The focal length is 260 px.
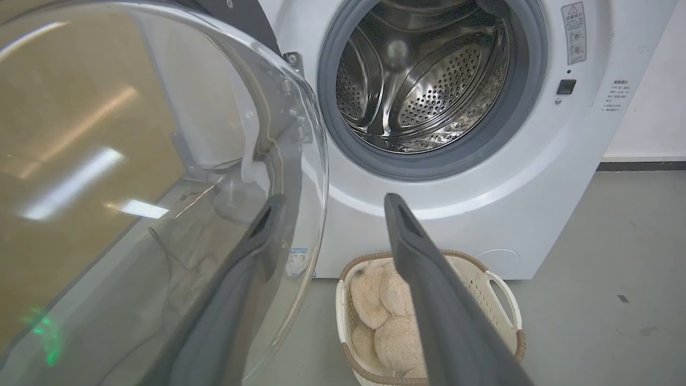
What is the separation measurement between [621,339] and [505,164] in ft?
1.556

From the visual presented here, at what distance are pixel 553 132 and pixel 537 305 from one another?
0.421 metres

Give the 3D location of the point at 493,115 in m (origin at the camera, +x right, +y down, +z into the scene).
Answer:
(0.260, -0.121, 0.447)

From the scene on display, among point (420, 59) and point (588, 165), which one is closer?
point (588, 165)

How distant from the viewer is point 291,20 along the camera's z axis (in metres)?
0.355

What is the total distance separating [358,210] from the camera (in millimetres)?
521

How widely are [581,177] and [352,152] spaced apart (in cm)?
40.4

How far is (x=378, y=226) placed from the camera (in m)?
0.541

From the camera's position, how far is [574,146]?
41.2cm

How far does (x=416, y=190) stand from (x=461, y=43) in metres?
0.443

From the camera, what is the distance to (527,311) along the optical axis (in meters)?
0.586

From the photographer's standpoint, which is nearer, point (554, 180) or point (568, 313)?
point (554, 180)

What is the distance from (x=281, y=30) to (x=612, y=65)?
45.8 centimetres

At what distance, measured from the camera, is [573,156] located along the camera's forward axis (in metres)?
0.423

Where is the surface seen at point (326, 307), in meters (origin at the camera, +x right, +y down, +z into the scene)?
(-0.037, 0.294, 0.634)

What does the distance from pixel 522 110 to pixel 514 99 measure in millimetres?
20

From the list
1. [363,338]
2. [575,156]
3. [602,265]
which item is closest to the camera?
[575,156]

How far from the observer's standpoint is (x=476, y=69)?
68.5 centimetres

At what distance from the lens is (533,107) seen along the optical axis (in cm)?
40.5

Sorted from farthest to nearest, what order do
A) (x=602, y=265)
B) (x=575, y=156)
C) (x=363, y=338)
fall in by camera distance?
(x=602, y=265), (x=363, y=338), (x=575, y=156)

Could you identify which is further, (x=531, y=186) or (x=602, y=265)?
(x=602, y=265)

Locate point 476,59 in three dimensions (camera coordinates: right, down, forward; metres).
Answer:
(0.350, -0.329, 0.676)

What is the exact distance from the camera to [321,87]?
1.326ft
